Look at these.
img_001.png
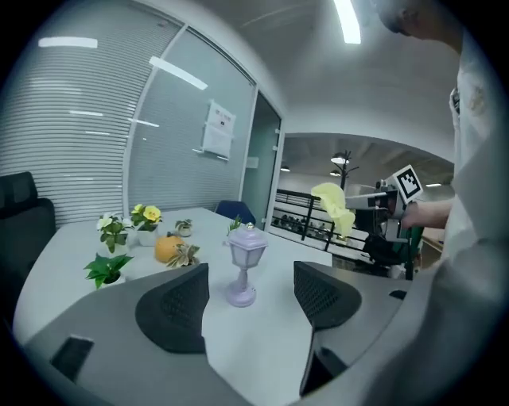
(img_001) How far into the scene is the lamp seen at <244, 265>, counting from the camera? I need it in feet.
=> ~0.7 feet
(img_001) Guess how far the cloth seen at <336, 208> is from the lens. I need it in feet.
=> ~0.7 feet
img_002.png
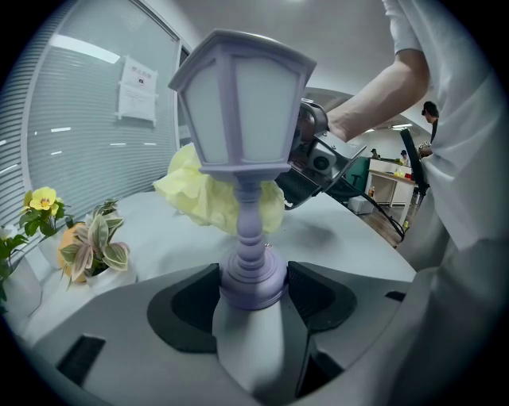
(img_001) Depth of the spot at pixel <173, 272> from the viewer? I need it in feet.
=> ~0.2 feet
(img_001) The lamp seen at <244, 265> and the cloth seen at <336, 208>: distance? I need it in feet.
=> ~0.7 feet
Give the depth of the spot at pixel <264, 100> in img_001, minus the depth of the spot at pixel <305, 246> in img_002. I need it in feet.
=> 4.4 feet
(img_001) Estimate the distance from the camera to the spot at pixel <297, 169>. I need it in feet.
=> ~10.7 feet
